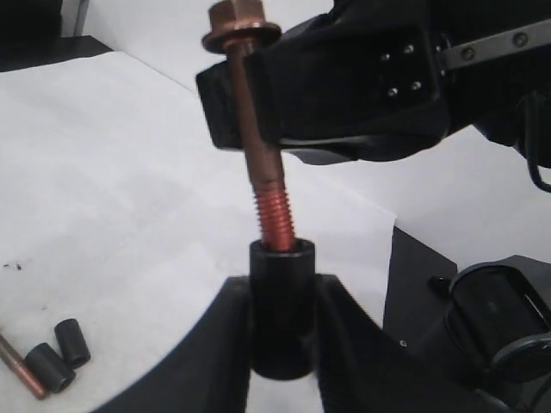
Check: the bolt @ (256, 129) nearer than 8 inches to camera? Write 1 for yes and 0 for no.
1
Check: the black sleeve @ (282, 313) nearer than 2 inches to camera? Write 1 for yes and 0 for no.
0
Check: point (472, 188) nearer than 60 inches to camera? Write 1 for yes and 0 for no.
1
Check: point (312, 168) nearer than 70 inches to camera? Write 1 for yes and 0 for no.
1
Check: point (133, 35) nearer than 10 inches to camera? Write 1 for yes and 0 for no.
0
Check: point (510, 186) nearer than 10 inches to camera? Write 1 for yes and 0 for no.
0
